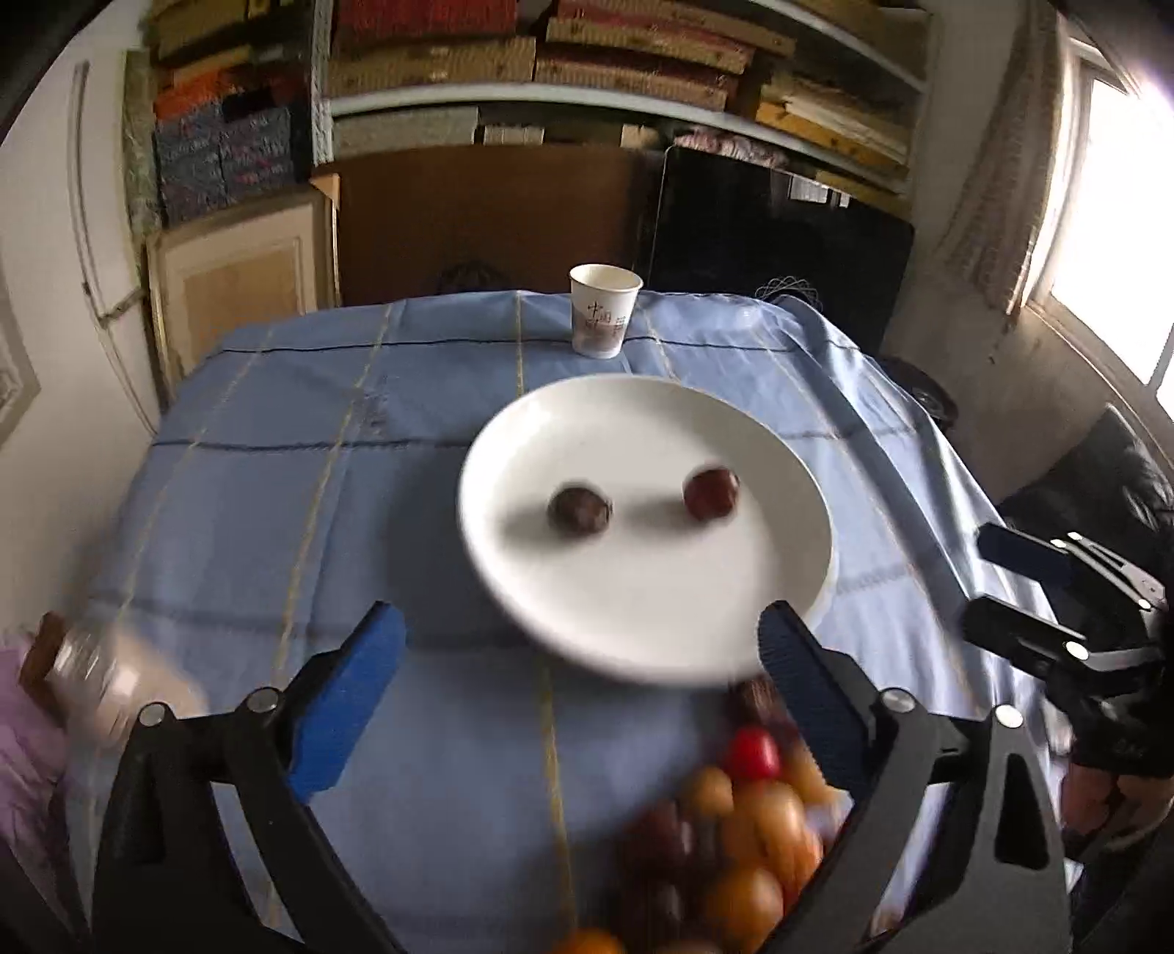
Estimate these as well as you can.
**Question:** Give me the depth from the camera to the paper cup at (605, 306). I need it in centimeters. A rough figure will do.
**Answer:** Estimated at 41 cm.

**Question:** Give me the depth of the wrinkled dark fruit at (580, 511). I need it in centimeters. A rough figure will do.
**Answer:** Estimated at 28 cm.

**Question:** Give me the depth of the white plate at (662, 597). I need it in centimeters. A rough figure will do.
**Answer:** Estimated at 27 cm.

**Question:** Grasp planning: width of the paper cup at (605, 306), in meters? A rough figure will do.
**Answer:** About 0.06 m, judging by the image.

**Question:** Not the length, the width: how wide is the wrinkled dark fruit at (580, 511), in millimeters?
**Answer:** Approximately 38 mm.

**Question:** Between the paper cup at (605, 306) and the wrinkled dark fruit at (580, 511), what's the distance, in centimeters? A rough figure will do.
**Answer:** Somewhere around 23 cm.

